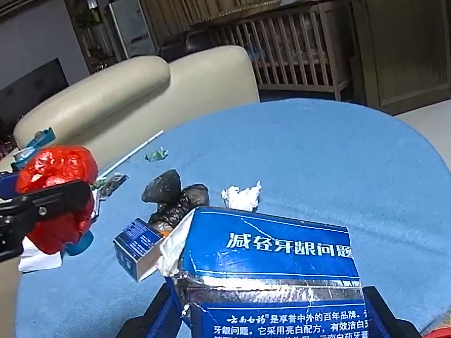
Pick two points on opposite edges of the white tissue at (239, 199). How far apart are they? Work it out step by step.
Physical size ≈ 5.6 cm
Endpoints: (224, 202), (259, 196)
Size in pixels = √((259 − 224)² + (202 − 196)²) = 36 px
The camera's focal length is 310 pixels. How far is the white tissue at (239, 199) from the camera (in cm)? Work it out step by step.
Depth = focal length × physical size / size in pixels = 310 × 5.6 / 36 = 48.2 cm
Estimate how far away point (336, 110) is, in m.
0.739
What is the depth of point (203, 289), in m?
0.102
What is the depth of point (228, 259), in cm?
10.7
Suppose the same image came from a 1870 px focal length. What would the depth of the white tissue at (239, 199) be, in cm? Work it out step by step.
Depth = focal length × physical size / size in pixels = 1870 × 5.6 / 36 = 290.9 cm
